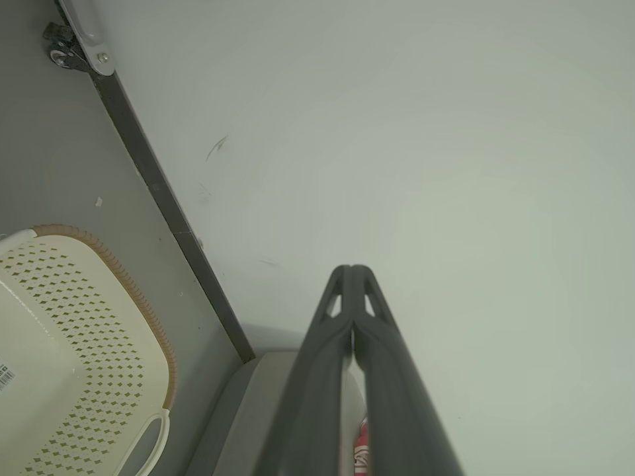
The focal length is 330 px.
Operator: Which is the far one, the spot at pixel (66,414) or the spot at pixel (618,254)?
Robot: The spot at pixel (618,254)
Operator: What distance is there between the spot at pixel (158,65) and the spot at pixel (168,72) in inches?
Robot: 0.7 in
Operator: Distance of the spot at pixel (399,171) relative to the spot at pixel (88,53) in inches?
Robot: 19.2 in
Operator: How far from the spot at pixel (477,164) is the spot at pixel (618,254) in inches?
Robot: 13.3 in
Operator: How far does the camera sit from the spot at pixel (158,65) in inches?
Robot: 20.2 in
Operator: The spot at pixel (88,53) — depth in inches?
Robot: 18.5 in
